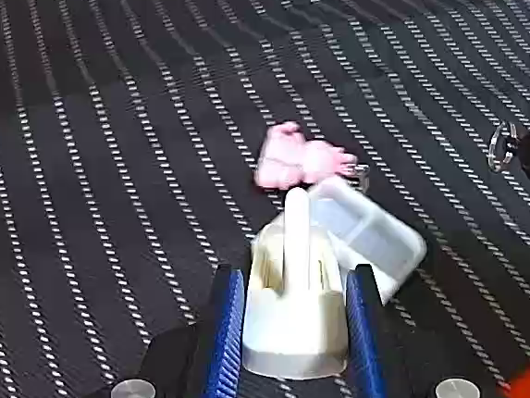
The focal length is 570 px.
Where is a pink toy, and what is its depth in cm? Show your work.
Position in the image: (290, 160)
Opposite edges: (260, 155), (352, 155)
Span in pixels = 352 - 260 = 92 px
Real span ~ 4.5 cm
Distance = focal length * real span / span in pixels = 570 * 4.5 / 92 = 27.9 cm
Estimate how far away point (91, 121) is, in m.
0.278
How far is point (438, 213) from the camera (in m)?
0.271
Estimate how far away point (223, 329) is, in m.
0.098
